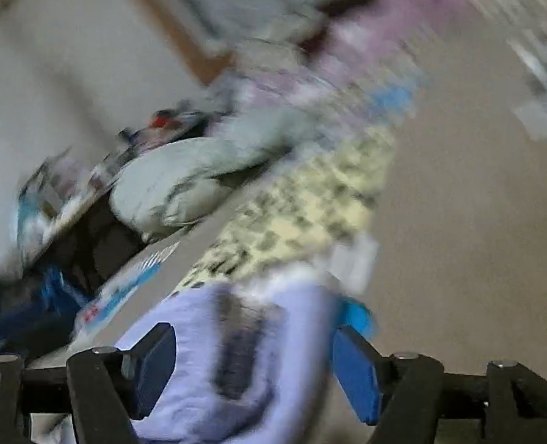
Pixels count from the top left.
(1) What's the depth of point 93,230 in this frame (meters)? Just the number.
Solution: 1.56
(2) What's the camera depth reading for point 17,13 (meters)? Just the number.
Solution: 2.18
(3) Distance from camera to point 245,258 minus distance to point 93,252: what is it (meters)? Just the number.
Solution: -1.09
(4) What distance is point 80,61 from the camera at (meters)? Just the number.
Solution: 2.21
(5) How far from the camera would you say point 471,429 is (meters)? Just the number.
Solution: 0.13
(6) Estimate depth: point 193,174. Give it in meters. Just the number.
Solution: 0.91
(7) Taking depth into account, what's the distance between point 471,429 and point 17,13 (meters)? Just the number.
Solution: 2.90
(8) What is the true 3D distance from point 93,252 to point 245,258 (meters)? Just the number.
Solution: 1.26
